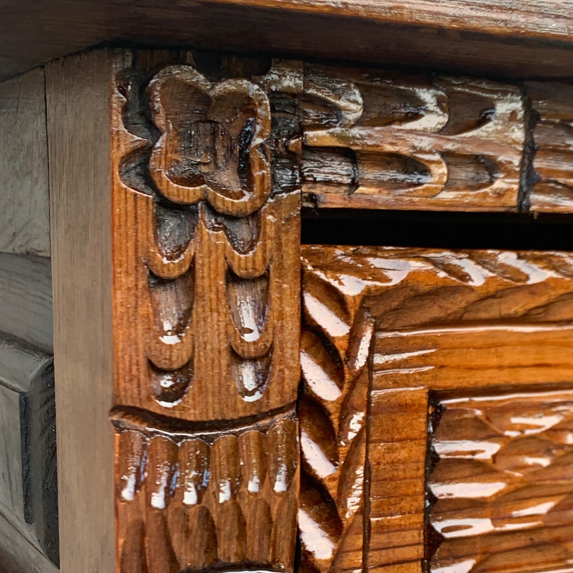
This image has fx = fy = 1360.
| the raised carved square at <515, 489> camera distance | 48.4 cm |
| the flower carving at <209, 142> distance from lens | 40.3 cm |
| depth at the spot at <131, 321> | 40.4 cm |
